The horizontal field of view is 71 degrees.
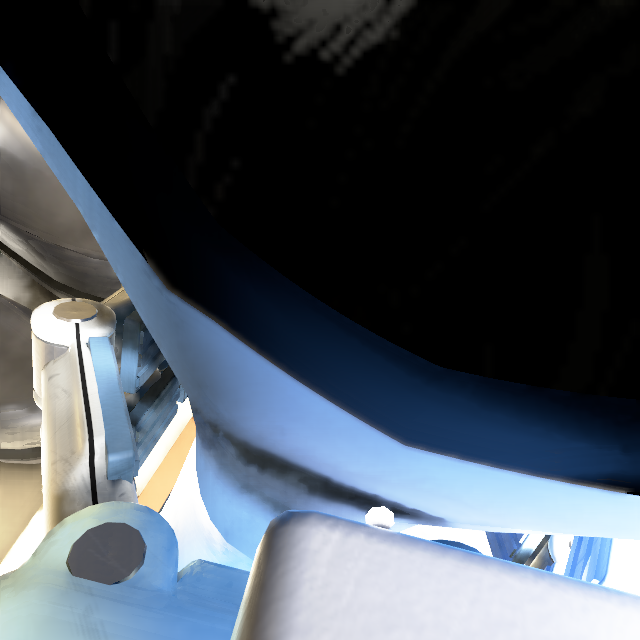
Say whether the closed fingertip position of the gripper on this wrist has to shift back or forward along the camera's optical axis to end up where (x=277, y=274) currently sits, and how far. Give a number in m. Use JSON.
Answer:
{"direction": "back", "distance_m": 0.129}

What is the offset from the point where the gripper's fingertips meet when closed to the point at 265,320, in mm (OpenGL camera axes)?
(-13, 13, 123)

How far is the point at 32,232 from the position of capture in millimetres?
342

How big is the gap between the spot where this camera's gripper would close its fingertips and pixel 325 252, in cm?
5.6

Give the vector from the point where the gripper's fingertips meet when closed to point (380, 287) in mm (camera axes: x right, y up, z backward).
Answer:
(18, 28, -57)

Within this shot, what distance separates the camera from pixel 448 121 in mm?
143

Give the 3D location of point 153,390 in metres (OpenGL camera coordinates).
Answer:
(-0.044, -0.019, -0.117)

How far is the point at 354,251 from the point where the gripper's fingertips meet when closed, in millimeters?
60

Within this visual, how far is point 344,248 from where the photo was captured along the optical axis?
0.618ft

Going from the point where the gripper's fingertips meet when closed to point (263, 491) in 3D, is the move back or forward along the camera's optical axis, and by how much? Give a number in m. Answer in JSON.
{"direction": "back", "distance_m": 0.061}

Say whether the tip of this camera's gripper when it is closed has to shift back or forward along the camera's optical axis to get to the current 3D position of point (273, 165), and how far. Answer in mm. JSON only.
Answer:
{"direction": "back", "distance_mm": 21}

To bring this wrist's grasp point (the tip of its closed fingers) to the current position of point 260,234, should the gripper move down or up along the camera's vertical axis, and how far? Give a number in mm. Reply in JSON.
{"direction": "up", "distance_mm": 40}

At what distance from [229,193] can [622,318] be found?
92 millimetres

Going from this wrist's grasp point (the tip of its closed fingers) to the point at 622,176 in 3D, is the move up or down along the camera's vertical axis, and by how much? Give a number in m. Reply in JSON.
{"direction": "up", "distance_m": 0.048}

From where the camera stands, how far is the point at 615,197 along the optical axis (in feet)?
0.357

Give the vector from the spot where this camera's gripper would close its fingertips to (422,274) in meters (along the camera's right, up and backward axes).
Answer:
(0.033, 0.032, -0.037)

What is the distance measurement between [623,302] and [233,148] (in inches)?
3.61

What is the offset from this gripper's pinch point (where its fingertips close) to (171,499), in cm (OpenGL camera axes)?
(-6.8, -5.8, -2.6)

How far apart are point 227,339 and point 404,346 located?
0.653ft

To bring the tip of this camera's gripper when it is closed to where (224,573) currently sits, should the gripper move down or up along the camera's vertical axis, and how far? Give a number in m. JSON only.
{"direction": "down", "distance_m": 0.017}
